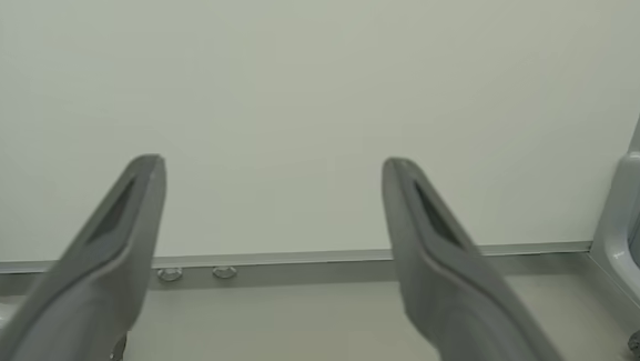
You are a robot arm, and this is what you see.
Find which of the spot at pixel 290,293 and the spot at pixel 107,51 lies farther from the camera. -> the spot at pixel 290,293
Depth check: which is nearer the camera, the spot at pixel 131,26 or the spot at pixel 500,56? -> the spot at pixel 131,26
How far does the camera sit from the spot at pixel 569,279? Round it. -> 0.89 m
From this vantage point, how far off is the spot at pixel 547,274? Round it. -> 0.90 m
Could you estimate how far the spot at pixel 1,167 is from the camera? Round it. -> 0.63 m
